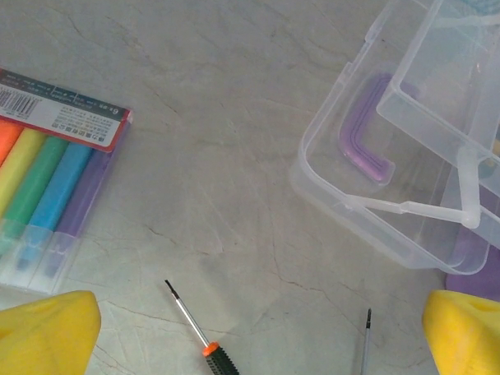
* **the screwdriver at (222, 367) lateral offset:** left by 2.3 centimetres
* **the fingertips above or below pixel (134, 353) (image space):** above
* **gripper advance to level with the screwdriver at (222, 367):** 6.2 centimetres
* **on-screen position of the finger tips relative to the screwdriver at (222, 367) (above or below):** above
